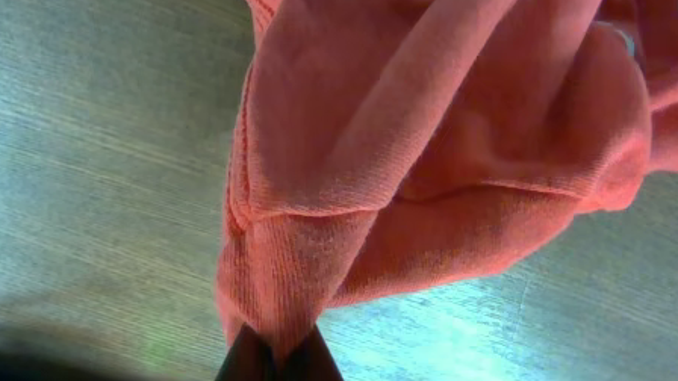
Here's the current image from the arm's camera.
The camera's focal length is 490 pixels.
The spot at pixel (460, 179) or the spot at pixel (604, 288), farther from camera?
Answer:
spot at pixel (604, 288)
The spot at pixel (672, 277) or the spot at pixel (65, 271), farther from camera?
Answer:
spot at pixel (672, 277)
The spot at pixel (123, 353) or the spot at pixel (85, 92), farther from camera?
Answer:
spot at pixel (123, 353)
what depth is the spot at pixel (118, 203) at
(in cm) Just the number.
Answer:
22.3
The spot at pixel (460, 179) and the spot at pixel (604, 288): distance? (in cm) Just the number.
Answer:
14.7
